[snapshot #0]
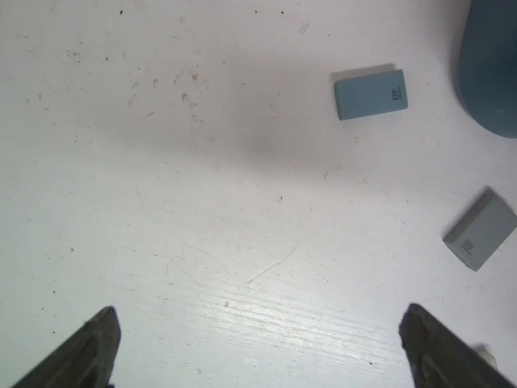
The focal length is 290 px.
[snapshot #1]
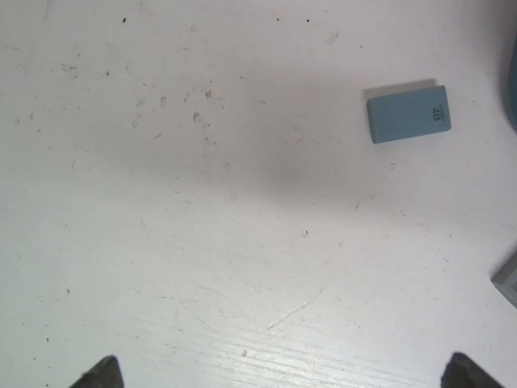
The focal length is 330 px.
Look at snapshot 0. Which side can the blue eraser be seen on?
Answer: Right
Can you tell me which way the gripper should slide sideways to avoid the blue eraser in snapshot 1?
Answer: Left
